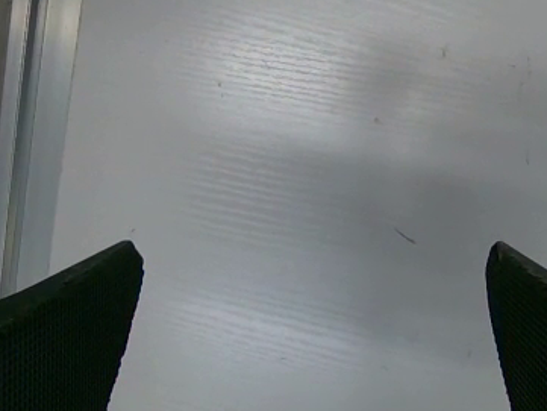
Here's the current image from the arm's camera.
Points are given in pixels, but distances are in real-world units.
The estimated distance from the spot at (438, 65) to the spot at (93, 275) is 19.9 centimeters.
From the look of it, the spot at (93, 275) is 12.5 centimeters from the camera.
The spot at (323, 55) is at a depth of 27.7 centimeters.
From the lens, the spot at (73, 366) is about 11.5 centimeters away.
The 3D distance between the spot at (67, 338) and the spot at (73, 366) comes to 0.6 centimeters.
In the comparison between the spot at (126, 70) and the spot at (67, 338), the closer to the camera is the spot at (67, 338).
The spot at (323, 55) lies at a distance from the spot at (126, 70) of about 9.6 centimeters.
